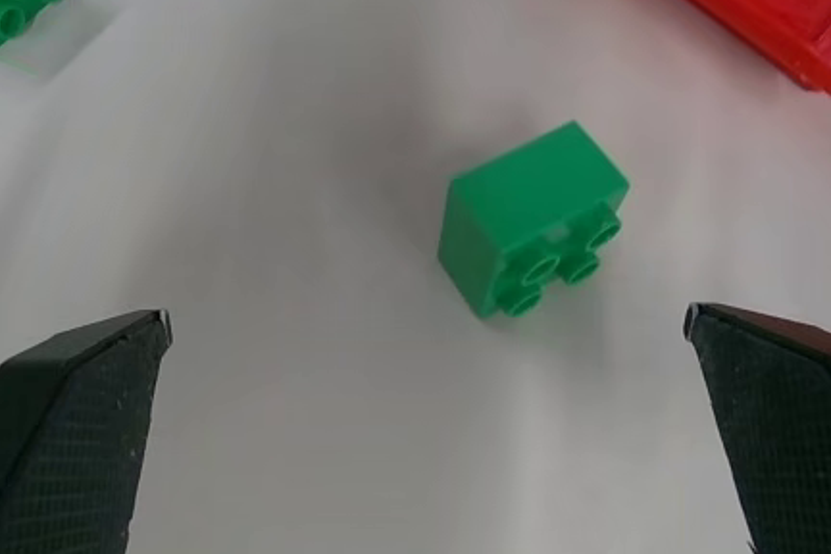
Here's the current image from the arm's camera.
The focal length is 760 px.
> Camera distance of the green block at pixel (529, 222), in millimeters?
Approximately 143 mm
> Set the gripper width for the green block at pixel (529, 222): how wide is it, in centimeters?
Approximately 4.2 cm
